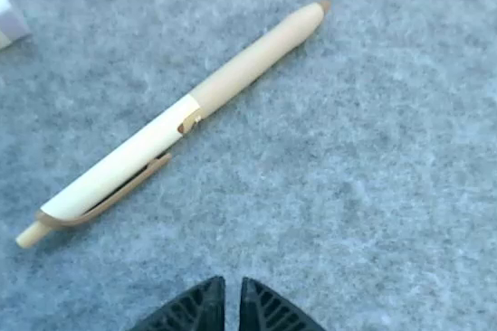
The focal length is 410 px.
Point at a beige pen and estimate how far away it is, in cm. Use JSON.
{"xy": [167, 132], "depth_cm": 14.4}
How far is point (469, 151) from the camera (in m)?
0.150
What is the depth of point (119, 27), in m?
0.162
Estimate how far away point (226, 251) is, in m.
0.143
